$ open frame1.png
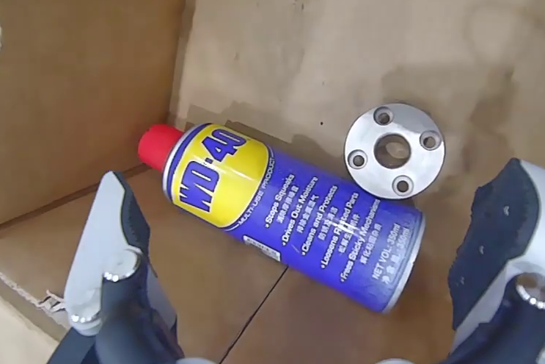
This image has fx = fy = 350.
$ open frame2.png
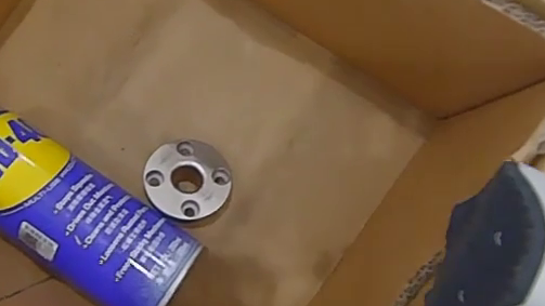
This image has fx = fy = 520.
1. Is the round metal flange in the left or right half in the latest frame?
left
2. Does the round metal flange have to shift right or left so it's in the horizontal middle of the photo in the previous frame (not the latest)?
left
